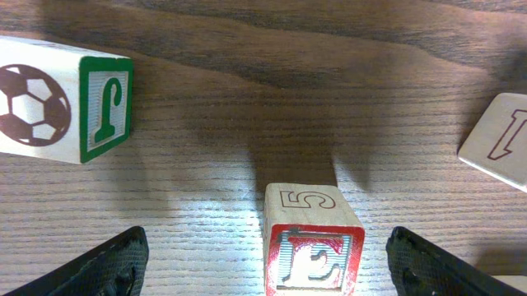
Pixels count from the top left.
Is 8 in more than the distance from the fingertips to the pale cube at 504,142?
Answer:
yes
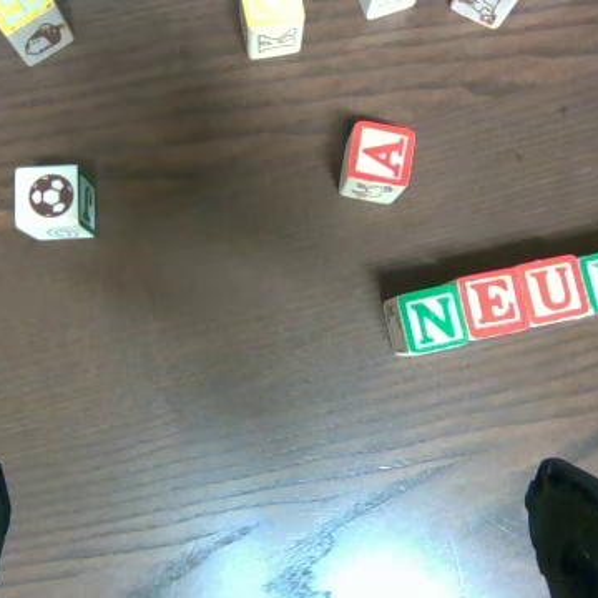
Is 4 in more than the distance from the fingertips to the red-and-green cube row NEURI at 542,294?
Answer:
no
